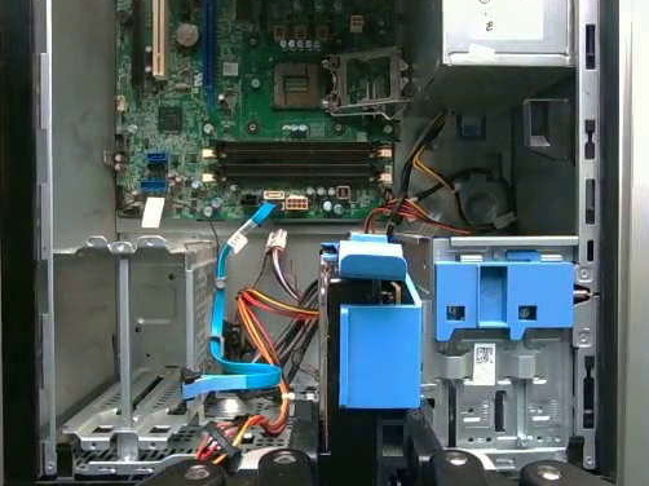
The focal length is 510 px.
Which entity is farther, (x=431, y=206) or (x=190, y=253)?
(x=431, y=206)

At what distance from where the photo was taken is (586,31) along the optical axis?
11.67 inches

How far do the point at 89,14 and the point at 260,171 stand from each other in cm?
18.2

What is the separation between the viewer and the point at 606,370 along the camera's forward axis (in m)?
0.298

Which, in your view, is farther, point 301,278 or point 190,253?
point 301,278

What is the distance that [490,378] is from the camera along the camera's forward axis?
30.8cm

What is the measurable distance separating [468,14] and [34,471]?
1.214 ft

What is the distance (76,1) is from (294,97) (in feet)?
0.594

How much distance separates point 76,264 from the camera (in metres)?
0.380

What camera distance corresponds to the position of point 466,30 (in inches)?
11.89

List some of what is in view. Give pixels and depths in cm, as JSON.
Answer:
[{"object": "disk", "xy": [378, 341], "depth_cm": 12.2}]

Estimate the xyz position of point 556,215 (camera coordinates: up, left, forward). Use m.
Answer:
(0.019, -0.155, 0.337)

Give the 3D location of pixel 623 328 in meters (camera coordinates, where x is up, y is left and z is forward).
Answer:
(-0.080, -0.279, 0.472)

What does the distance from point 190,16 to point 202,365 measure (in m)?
0.293

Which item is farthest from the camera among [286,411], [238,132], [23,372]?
[238,132]

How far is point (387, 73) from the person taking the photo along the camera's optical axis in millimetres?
430

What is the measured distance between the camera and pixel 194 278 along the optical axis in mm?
334

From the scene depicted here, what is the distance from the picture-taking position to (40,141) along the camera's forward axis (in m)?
0.293
